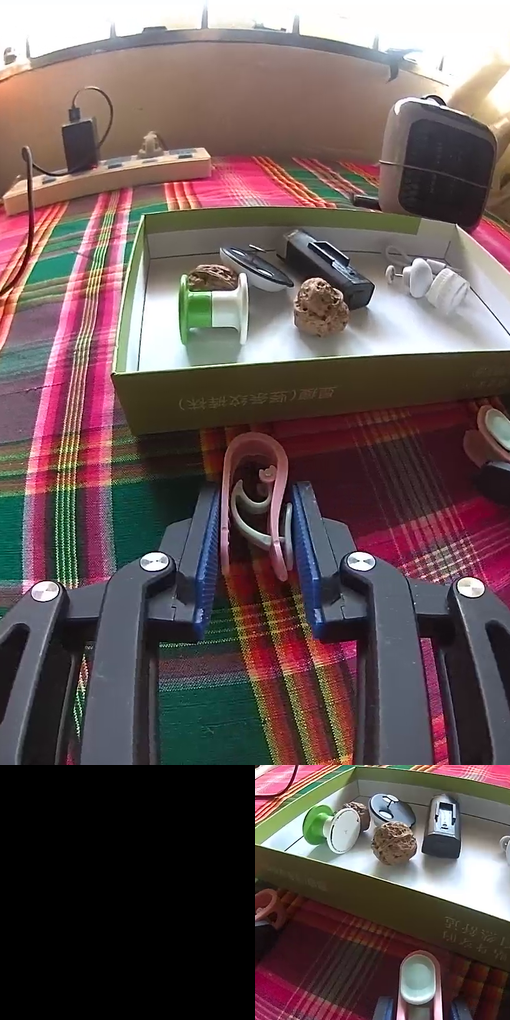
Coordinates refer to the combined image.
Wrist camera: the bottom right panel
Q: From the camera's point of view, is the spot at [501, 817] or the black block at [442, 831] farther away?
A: The spot at [501, 817]
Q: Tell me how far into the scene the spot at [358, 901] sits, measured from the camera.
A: About 15.3 cm
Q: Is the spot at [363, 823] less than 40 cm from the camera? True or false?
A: True
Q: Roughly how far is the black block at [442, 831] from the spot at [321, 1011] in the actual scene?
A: About 13.5 cm
